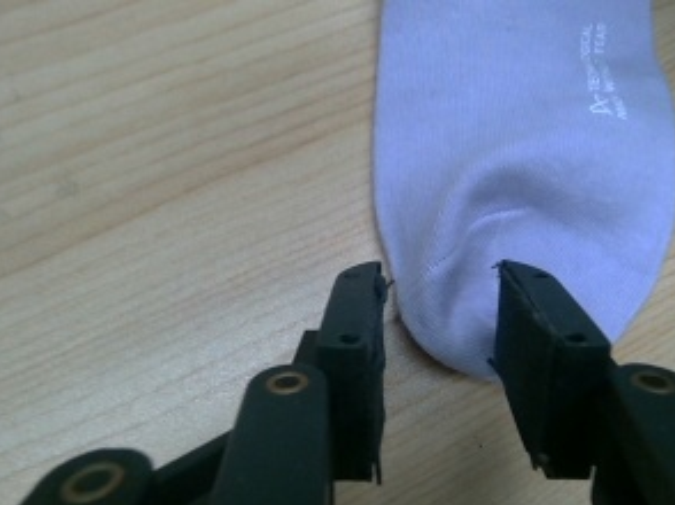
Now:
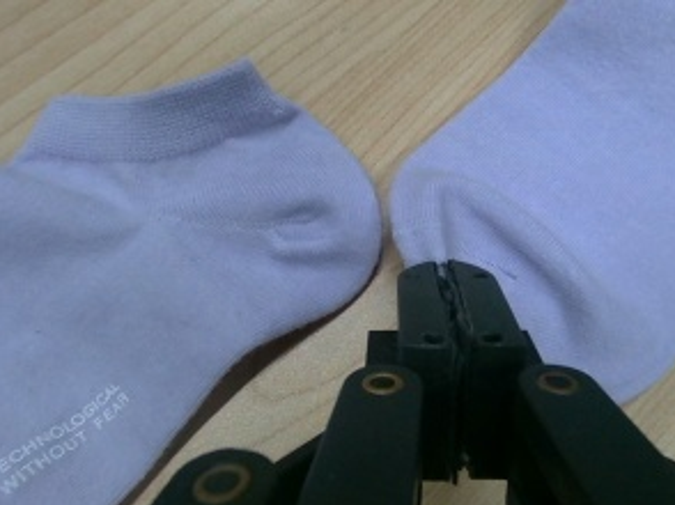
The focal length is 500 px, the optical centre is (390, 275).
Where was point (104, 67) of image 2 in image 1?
out of view
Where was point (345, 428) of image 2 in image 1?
on the gripper
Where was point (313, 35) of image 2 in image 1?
out of view
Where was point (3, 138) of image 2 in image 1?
out of view
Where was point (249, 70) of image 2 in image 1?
out of view
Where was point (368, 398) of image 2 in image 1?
on the gripper
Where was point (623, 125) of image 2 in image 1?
out of view
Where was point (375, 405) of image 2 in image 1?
on the gripper
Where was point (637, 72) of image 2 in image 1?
out of view
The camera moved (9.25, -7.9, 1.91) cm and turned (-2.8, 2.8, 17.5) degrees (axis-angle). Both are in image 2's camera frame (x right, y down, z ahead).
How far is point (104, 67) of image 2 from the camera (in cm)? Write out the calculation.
Same point in image 1: out of view, so can't triangulate
Estimated depth: about 14.3 cm
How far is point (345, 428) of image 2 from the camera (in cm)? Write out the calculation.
Same point in image 1: it moves with the camera, so can't triangulate
Estimated depth: about 6.3 cm
